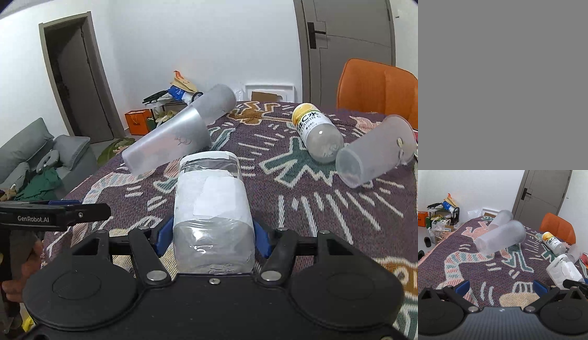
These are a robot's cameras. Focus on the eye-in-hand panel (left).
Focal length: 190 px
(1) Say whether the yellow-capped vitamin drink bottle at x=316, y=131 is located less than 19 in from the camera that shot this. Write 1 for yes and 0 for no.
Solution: 1
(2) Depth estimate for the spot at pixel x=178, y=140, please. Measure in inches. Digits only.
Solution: 12.5
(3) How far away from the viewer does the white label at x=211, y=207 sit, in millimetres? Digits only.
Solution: 124
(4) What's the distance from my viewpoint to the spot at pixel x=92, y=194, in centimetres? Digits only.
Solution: 31.5
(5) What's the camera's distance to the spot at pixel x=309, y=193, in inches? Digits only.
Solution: 9.2
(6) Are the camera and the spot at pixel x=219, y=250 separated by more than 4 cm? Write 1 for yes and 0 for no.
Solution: 1
